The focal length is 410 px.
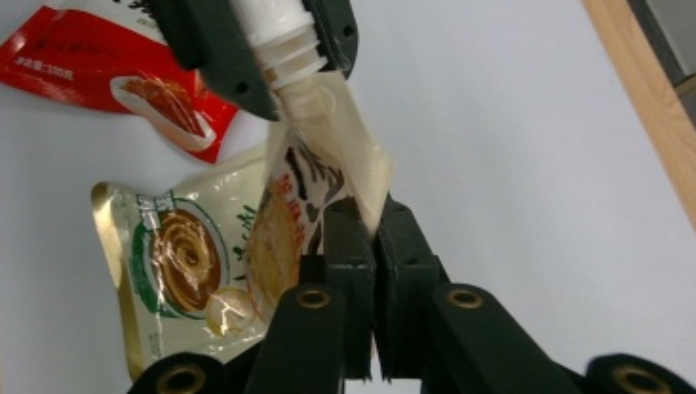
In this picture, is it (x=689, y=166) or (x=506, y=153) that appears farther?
(x=689, y=166)

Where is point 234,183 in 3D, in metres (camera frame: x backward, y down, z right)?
(-0.256, -0.008, -0.071)

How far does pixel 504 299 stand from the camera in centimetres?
29.0

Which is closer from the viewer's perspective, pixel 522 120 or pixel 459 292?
pixel 459 292

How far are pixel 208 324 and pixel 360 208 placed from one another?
0.172 metres

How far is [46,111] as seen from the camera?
0.256 metres

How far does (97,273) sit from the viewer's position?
0.233m

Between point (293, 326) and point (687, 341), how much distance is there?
37.1 cm

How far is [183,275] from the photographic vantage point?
0.751 ft

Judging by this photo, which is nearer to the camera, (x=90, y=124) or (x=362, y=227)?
(x=362, y=227)

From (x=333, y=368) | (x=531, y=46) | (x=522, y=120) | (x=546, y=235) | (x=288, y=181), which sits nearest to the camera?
(x=333, y=368)

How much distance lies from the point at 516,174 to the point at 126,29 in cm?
29.9

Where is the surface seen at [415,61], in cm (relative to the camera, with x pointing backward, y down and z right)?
(-34.1, -11.0, 5.4)

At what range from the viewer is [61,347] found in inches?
8.54

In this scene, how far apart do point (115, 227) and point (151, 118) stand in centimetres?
7.6

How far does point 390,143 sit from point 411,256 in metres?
0.236

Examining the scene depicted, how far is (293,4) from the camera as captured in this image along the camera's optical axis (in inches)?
4.08

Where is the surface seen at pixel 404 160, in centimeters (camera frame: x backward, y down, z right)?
(-30.8, -2.6, 4.1)

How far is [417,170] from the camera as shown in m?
0.307

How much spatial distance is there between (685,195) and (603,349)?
0.190 metres

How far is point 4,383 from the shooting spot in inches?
8.11

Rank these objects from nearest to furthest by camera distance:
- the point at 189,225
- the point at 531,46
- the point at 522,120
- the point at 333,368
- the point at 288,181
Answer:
the point at 333,368 < the point at 288,181 < the point at 189,225 < the point at 522,120 < the point at 531,46

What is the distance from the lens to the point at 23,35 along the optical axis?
0.260 metres
